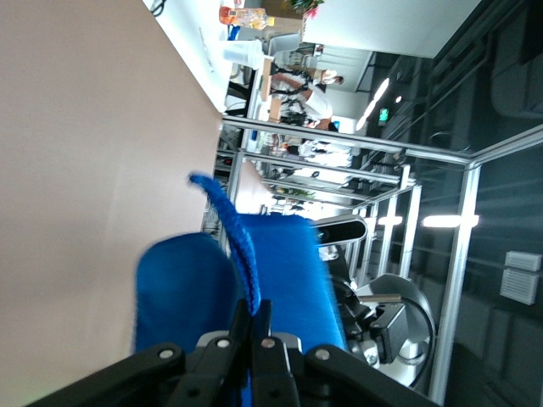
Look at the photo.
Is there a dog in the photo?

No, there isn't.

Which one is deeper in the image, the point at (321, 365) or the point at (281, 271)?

point at (281, 271)

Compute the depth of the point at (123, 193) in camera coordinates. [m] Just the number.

0.799

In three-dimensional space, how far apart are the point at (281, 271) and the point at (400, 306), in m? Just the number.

0.140

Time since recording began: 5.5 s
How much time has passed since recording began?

5.5 seconds.

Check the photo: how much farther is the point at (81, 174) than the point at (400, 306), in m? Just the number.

0.369

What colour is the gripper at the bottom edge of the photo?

Black.

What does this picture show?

A sideways view of an indoor workspace with a black gripper and blue material in front of a pale surface, metal framing, and people in the background.

